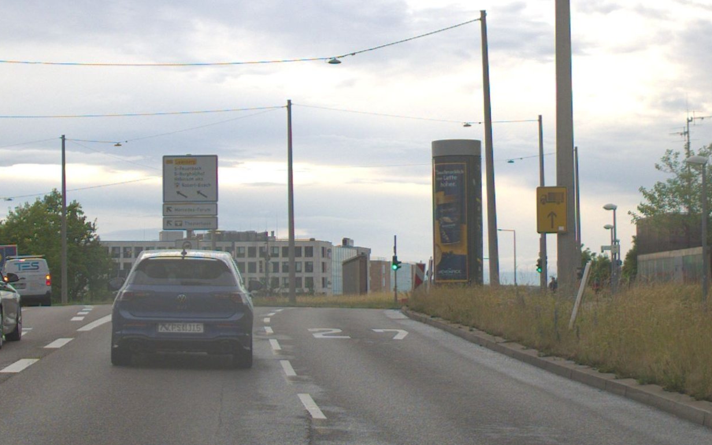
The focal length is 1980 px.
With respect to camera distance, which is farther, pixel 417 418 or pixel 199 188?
pixel 199 188

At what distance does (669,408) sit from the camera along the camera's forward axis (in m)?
17.9

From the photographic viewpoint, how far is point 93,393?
18544 mm

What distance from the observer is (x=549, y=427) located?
52.3 ft

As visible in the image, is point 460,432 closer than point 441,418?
Yes

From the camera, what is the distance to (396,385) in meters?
20.3

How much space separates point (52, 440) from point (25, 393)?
401 cm

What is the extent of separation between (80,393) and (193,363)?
5.05 metres

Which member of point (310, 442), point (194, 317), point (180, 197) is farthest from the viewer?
point (180, 197)

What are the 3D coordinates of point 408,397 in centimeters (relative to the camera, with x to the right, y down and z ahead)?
(50, 165, 1882)

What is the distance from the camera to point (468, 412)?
17.2 meters

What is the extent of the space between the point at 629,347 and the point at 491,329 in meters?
9.18

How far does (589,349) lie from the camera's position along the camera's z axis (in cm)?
2470

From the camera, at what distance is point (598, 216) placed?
38.6 meters

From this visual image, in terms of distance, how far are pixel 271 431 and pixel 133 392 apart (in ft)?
12.8

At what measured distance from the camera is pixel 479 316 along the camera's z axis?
1415 inches

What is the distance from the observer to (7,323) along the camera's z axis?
2758 cm

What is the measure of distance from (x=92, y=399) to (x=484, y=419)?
3.64 meters

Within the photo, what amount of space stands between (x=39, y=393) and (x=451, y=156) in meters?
40.1

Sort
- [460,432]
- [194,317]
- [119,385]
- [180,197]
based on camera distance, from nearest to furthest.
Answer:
[460,432], [119,385], [194,317], [180,197]

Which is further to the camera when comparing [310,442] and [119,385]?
[119,385]

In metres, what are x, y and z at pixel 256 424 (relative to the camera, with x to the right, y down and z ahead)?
(-0.79, 1.58, 15.61)

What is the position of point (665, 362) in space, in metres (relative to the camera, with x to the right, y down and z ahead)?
(3.22, 1.46, 20.77)
